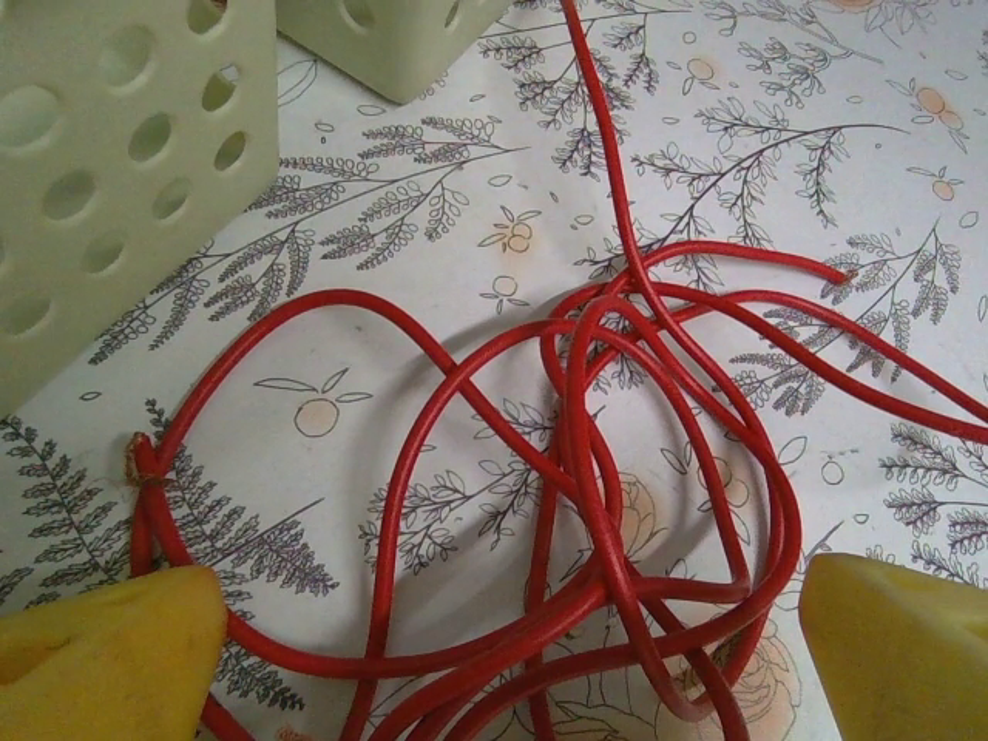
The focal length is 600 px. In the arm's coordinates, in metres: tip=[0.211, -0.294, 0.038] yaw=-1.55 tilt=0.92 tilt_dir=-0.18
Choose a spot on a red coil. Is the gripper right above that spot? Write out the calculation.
Red coil: pixel (465, 667)
Going straight down, the gripper lands at: (480, 602)
Error right in the image: about -0.008 m
Error up in the image: about -0.011 m
Image right, in the arm's axes = (cos(yaw), sin(yaw)) = (cos(-1.55), sin(-1.55)) = (0.021, -1.000)
Image up, in the arm's axes = (-sin(yaw), cos(yaw)) = (1.000, 0.021)
Move = error right * image right + error up * image up = -0.008 * (0.021, -1.000) + (-0.011) * (1.000, 0.021) = (-0.011, 0.008) m
Goal = tip + move = (0.211, -0.294) + (-0.011, 0.008) = (0.200, -0.286) m
Length of the move = sqrt((-0.011)^2 + 0.008^2) = 0.014 m
Lined up (within 0.02 m)? 0.014 < 0.02, so yes
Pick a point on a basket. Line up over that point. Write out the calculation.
Basket: pixel (139, 104)
Going straight down, the gripper lands at: (480, 602)
Error right in the image: about -0.061 m
Error up in the image: about 0.061 m
Image right, in the arm's axes = (cos(yaw), sin(yaw)) = (cos(-1.55), sin(-1.55)) = (0.021, -1.000)
Image up, in the arm's axes = (-sin(yaw), cos(yaw)) = (1.000, 0.021)
Move = error right * image right + error up * image up = -0.061 * (0.021, -1.000) + 0.061 * (1.000, 0.021) = (0.060, 0.062) m
Goal = tip + move = (0.211, -0.294) + (0.060, 0.062) = (0.271, -0.232) m
Length of the move = sqrt(0.060^2 + 0.062^2) = 0.086 m
Lined up before the move (within 0.02 m)? 0.086 >= 0.02, so no
